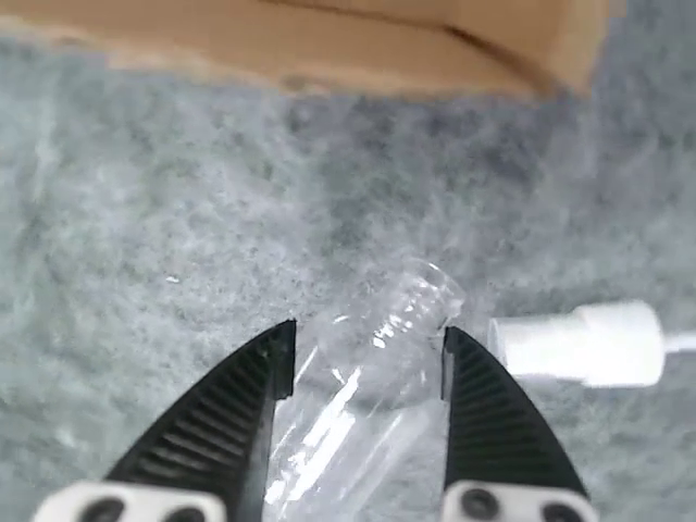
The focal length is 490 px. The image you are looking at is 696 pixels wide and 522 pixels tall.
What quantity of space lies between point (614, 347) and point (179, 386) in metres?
0.130

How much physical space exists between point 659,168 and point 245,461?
117 millimetres

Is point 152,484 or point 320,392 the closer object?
point 152,484

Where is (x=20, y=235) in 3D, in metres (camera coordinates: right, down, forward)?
(-0.091, -0.007, 0.132)

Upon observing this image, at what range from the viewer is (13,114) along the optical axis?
0.116 meters

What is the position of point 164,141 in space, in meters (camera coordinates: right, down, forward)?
(-0.047, -0.029, 0.119)

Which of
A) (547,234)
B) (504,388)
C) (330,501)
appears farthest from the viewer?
(330,501)

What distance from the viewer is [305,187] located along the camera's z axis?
4.93 inches

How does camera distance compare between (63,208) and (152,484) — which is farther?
(63,208)

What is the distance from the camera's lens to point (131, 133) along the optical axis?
0.118 metres

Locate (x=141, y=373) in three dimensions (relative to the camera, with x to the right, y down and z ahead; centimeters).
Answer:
(-6.8, 3.5, 15.6)

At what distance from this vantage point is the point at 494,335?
0.473ft

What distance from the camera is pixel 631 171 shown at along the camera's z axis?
0.123m

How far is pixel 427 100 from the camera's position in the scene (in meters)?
0.115

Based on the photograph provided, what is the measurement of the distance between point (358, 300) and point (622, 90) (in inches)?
3.33

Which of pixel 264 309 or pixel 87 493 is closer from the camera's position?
pixel 87 493

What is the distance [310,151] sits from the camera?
0.121 m

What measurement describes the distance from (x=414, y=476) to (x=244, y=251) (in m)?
0.108

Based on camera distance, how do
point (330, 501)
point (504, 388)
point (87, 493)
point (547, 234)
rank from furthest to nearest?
point (330, 501)
point (547, 234)
point (504, 388)
point (87, 493)

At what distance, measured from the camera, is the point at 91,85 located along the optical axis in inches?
4.45

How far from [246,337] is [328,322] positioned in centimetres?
2.6

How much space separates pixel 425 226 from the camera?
0.131 metres

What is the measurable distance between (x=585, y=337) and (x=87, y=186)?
0.445 feet
